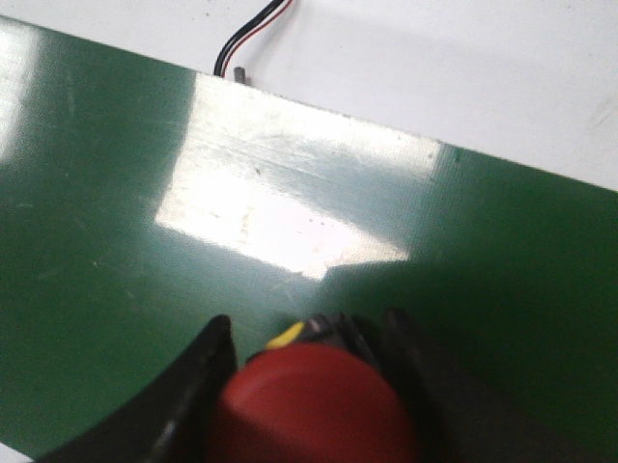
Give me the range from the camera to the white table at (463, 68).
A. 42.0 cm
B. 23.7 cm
B
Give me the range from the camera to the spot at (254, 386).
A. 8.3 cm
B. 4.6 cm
A
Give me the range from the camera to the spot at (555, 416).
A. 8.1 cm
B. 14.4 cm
B
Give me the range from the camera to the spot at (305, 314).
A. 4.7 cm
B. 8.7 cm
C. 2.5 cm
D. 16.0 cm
D
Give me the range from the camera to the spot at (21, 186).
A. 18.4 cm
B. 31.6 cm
A
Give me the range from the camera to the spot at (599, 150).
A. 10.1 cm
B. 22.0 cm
B
